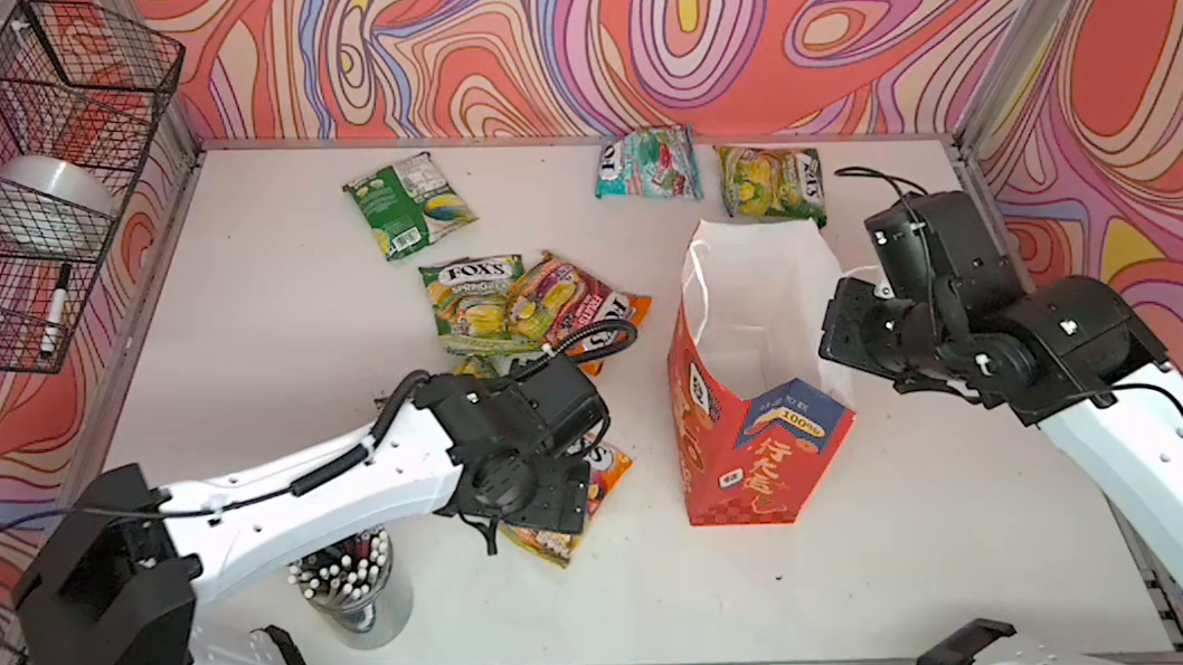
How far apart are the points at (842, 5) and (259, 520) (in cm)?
97.9
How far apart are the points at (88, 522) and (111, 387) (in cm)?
66.2
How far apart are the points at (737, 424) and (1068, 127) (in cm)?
68.1
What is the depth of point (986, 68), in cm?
119.7
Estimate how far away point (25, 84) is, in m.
0.749
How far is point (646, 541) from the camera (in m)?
0.865
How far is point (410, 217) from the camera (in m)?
1.116
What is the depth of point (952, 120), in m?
1.276
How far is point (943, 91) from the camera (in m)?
1.229
